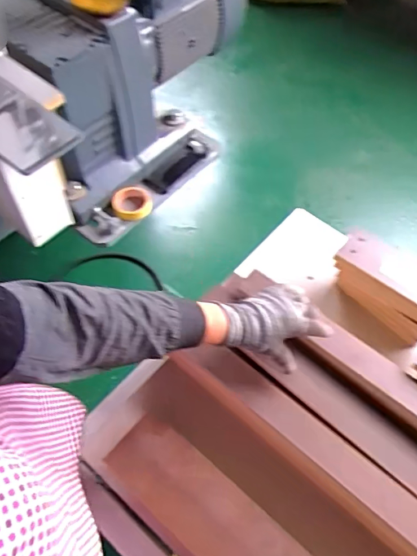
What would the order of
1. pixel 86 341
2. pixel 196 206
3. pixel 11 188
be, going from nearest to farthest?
pixel 86 341 < pixel 11 188 < pixel 196 206

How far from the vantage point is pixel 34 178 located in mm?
911

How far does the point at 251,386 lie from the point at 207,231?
1313 millimetres

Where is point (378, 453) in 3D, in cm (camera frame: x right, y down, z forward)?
(23.9, 24.7, 63.1)

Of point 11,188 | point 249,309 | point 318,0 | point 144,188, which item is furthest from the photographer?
point 318,0

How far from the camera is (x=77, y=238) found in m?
1.58

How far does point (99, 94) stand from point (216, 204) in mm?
1028

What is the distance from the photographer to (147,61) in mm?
1095

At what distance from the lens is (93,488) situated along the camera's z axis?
685 mm

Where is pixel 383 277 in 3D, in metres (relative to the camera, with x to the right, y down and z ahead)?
(0.294, -0.001, 0.760)

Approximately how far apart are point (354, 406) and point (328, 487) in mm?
120

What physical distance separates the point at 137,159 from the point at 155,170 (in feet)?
0.24

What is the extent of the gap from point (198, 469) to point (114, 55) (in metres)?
0.85

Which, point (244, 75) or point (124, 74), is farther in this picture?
point (244, 75)

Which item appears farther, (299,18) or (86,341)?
(299,18)

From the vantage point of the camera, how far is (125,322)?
0.46 meters

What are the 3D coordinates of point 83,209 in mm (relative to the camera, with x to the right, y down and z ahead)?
(-305, -167, 1109)

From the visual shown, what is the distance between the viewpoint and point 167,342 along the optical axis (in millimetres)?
510

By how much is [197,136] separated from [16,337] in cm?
103.5

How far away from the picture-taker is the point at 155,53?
1.09m

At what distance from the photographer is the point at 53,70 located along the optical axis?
0.89 meters

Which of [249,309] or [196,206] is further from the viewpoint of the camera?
[196,206]

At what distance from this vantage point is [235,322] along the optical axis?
0.57 m
